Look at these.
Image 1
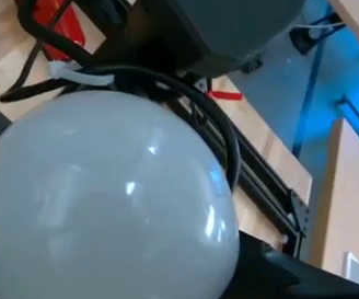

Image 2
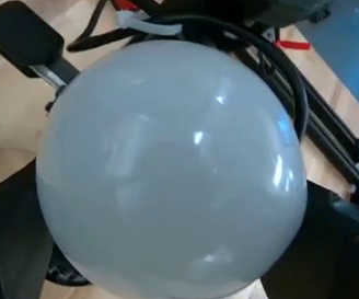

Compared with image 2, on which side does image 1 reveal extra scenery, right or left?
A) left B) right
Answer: B) right
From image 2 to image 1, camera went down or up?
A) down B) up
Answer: B) up
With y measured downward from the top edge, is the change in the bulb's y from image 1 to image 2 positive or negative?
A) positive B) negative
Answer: B) negative
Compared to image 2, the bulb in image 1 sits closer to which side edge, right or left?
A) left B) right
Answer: A) left
